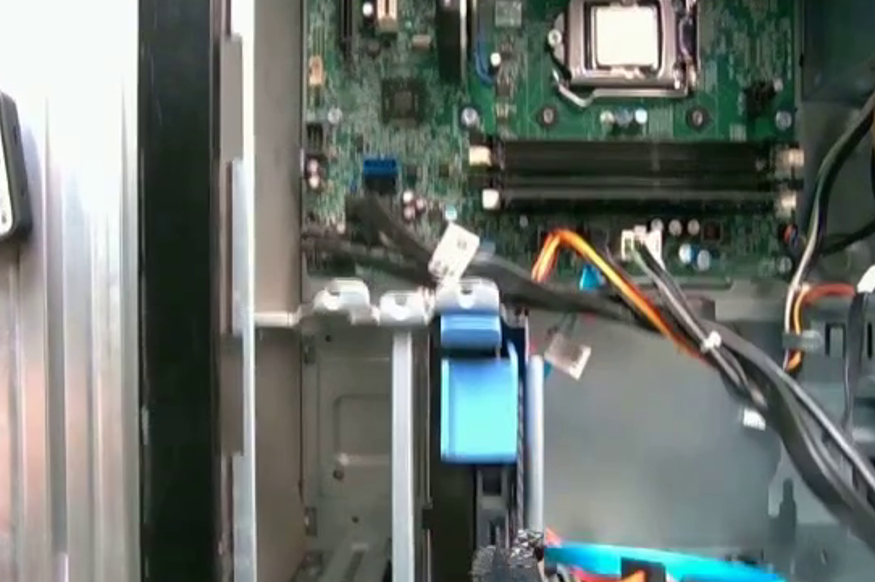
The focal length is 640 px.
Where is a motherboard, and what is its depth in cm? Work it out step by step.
Position in the image: (515, 83)
Opposite edges: (307, 105), (795, 105)
Size in the image = 795 - 307 = 488 px
Real size ≈ 24.5 cm
Depth = focal length * real size / size in the image = 640 * 24.5 / 488 = 32.1 cm
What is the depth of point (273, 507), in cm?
26.7
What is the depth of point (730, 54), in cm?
31.9
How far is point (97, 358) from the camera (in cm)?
32.8
